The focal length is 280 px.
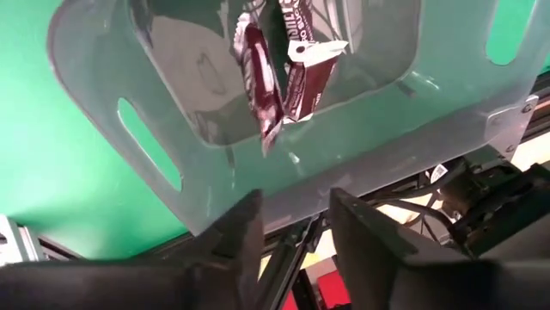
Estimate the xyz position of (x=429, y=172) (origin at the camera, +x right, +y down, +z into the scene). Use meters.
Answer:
(0.163, 0.019, 0.292)

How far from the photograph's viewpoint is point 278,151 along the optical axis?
0.770ft

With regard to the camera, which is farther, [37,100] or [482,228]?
[482,228]

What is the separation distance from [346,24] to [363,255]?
15.3cm

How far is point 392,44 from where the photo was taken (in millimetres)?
198

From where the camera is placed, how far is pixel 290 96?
0.184 meters

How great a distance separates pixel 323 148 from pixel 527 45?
14.2cm

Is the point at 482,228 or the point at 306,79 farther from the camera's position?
the point at 482,228

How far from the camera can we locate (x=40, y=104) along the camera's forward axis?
0.556 feet

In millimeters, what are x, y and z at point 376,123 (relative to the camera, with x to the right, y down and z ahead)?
(85, -25, 230)

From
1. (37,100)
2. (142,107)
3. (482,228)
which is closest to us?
(142,107)

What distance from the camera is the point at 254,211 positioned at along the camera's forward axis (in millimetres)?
81

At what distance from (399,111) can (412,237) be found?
0.182 metres

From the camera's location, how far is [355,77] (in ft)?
0.684

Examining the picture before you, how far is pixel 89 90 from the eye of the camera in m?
0.099

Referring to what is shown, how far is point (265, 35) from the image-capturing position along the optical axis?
170 millimetres

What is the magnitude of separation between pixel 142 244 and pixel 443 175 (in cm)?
29.9
